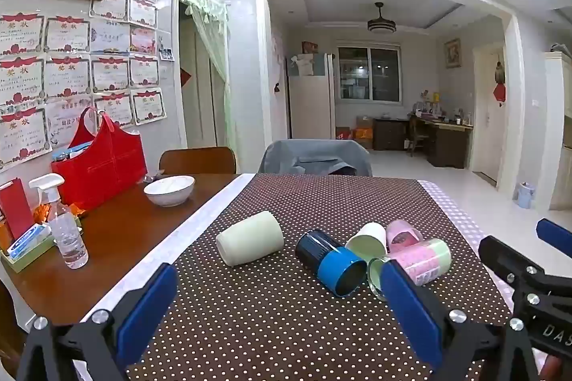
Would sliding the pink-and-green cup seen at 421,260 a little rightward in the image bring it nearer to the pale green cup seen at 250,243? no
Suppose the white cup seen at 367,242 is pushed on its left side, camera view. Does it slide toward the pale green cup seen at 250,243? no
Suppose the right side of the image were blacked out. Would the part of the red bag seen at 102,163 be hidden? no
